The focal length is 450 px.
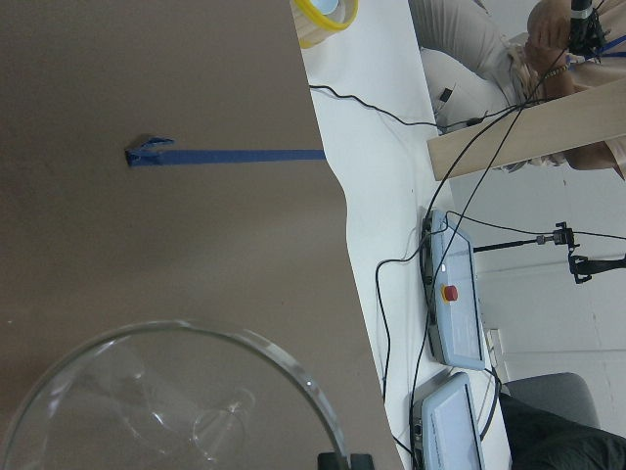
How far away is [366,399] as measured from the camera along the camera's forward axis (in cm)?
43.6

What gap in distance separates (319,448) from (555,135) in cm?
82.2

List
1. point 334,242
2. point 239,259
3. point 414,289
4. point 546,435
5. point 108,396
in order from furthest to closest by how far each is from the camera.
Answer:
point 546,435, point 414,289, point 334,242, point 239,259, point 108,396

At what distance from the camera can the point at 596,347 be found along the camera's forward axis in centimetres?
208.6

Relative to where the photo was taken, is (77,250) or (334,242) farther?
(334,242)

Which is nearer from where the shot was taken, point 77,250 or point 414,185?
point 77,250

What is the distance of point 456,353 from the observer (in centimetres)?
83.4

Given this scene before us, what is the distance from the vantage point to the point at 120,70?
0.924 feet

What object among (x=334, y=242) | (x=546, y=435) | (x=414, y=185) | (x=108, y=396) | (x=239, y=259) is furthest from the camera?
(x=546, y=435)

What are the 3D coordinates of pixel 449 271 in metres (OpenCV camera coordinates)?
(0.262, 0.065, 0.876)

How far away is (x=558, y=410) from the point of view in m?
1.419

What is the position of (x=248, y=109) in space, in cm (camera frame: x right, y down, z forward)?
(-5.3, -10.5, 37.2)

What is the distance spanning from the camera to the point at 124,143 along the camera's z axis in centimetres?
27.4

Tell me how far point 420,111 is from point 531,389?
106.9cm

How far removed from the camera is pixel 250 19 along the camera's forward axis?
396 mm

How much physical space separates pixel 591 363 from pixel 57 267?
7.932 feet

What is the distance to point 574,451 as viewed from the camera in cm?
106.5

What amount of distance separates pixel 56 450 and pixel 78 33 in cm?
22.3

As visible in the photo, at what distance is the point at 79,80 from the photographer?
258 mm

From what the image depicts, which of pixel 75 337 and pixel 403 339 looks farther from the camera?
pixel 403 339

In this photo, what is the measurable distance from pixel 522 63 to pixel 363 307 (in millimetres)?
1056

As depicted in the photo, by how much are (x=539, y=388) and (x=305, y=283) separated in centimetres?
143.1

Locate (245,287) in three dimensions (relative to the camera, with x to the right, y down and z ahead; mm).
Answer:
(-50, 36, 334)
